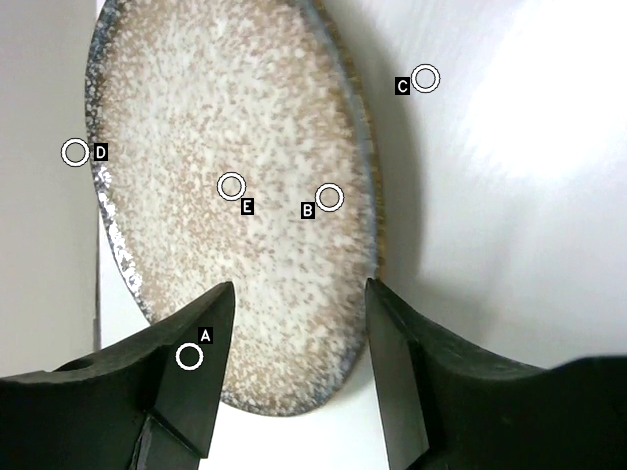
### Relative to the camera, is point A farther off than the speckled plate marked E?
no

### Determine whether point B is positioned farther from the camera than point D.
no

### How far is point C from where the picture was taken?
6.0 in

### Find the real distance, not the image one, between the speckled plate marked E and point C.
4.9 in

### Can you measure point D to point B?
13.0 in

